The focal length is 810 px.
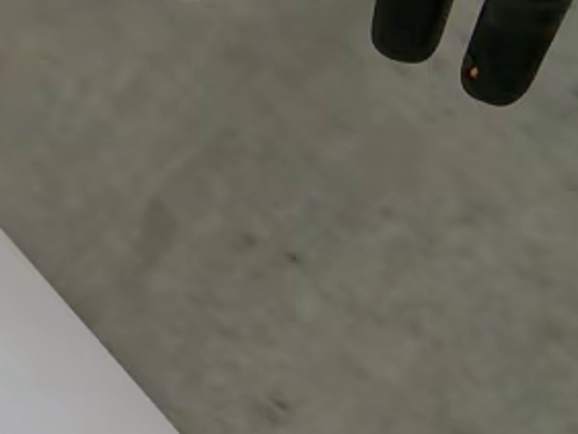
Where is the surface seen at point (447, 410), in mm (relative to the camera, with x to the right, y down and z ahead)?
(116, 144, 617)

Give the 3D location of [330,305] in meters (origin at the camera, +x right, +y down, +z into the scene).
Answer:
(0.031, 0.070, 0.648)

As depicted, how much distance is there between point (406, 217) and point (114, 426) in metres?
0.275

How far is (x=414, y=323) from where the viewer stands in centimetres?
63.3

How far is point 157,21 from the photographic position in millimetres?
722

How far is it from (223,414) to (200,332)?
0.228 ft

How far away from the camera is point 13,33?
75.0cm

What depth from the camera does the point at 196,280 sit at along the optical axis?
67.2cm

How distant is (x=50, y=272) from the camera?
699 mm

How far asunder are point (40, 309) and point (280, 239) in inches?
7.91

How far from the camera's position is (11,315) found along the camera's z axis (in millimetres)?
548

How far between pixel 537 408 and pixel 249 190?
0.896 feet

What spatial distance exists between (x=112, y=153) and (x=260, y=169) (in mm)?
135

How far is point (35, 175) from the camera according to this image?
0.719m

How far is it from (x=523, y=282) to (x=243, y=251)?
0.697 feet

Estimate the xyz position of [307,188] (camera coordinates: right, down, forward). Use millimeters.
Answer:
(13, -22, 668)

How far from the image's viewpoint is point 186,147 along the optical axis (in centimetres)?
69.6

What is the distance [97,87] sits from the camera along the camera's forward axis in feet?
2.368
